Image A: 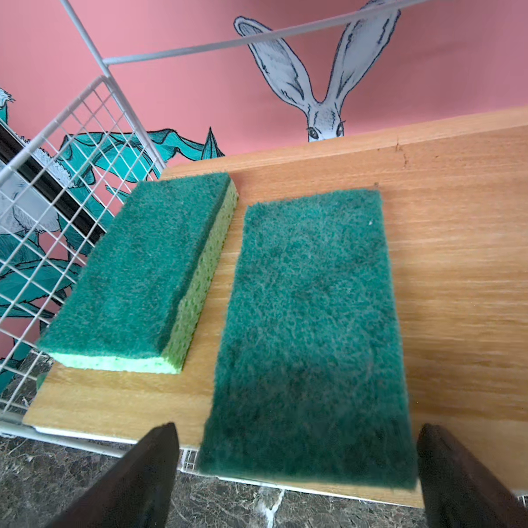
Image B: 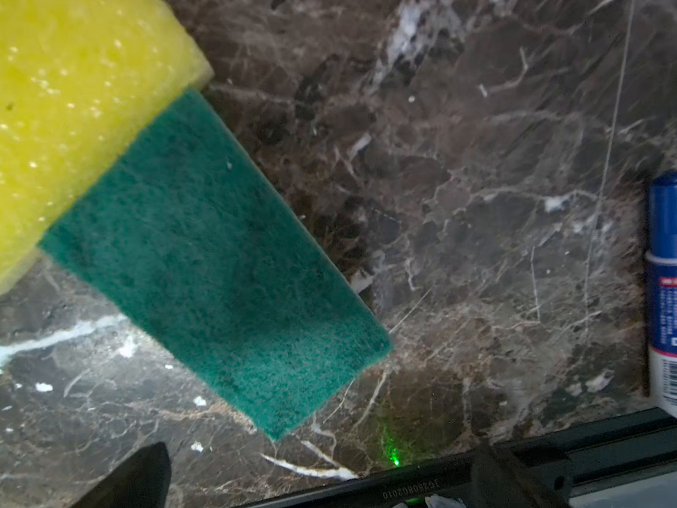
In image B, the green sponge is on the left.
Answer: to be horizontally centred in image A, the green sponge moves right.
